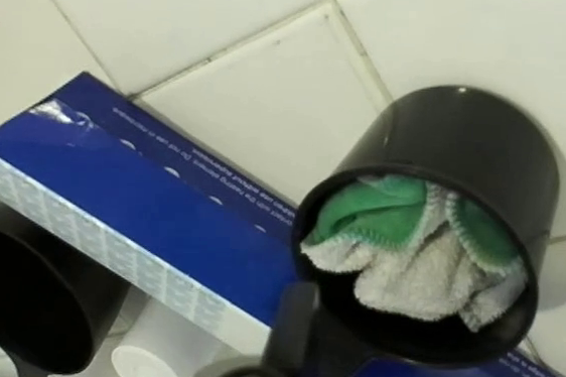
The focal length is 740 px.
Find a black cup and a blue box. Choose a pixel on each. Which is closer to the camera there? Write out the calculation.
Black cup: pixel (454, 138), depth ≈ 21.8 cm
Blue box: pixel (92, 165), depth ≈ 27.1 cm
Depths: 21.8 < 27.1
Closer to the camera: black cup
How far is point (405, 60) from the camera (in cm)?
24.9
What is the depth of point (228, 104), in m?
0.290
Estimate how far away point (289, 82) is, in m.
0.272
